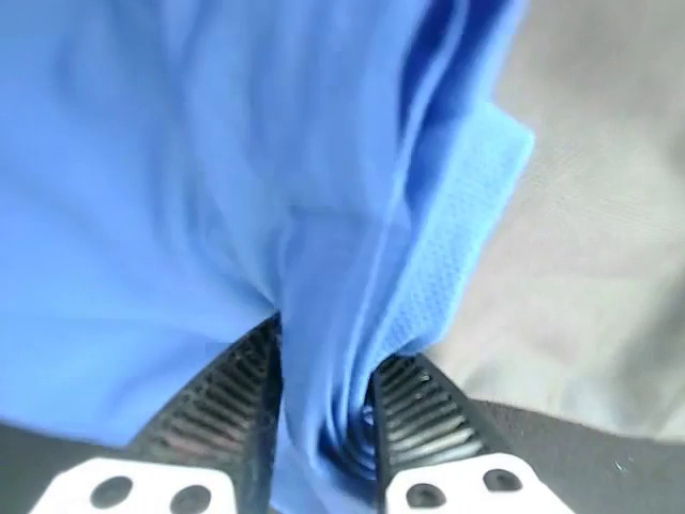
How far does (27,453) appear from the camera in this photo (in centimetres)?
20.5

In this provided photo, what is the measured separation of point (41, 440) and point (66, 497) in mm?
158

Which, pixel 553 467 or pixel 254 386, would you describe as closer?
pixel 254 386

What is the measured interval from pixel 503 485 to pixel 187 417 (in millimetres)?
58

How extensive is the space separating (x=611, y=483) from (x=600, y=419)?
42 millimetres

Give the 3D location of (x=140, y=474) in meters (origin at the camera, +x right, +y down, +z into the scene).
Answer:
(-0.032, 0.036, 0.078)

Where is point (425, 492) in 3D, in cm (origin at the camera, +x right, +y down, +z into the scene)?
(1.4, 3.9, 7.9)

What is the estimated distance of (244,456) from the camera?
0.287 feet

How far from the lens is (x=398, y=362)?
0.365 feet

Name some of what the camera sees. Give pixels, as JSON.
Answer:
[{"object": "blue shirt", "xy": [213, 171]}, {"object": "grey shirt", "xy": [599, 269]}]

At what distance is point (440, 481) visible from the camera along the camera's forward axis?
0.259 ft

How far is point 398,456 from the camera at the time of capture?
0.087 meters

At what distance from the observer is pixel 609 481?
22.1 centimetres

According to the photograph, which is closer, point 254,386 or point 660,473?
point 254,386

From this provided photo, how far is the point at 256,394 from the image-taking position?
0.335 ft

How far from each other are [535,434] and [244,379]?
0.155 meters

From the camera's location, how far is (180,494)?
0.076 meters
